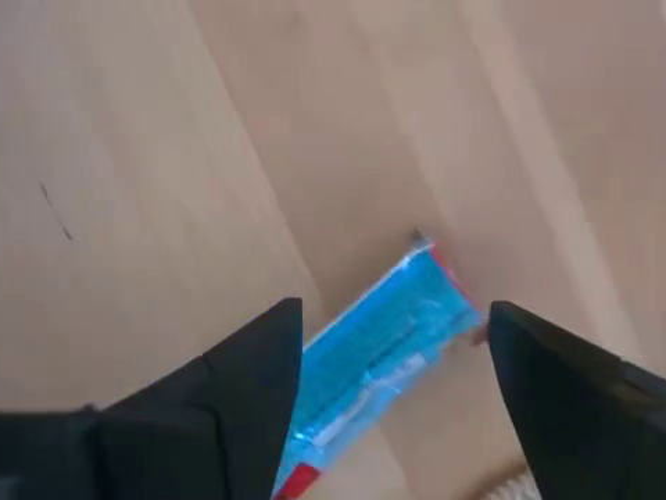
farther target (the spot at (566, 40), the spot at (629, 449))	spot at (566, 40)
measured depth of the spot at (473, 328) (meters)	0.15
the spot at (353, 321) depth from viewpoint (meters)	0.13
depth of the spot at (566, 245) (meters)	0.14
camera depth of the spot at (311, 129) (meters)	0.15
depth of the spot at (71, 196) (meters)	0.16
